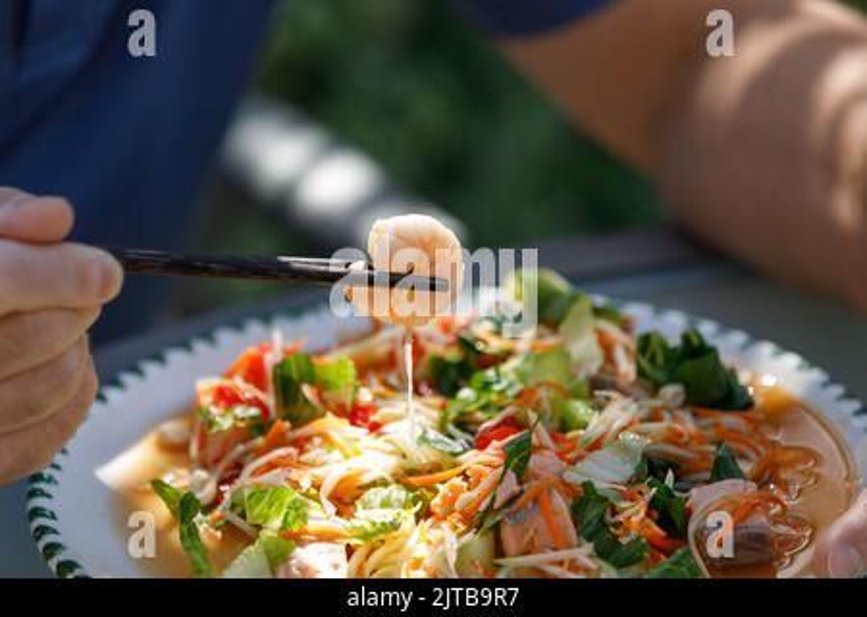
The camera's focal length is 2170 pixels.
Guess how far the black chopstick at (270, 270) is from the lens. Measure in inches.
28.4 in
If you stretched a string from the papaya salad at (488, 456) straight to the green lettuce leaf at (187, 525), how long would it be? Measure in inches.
4.2 in
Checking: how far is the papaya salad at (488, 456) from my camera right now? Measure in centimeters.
75.5 cm
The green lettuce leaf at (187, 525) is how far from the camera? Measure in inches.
29.1 in
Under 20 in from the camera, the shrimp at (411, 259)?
no
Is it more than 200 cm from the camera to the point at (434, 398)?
no
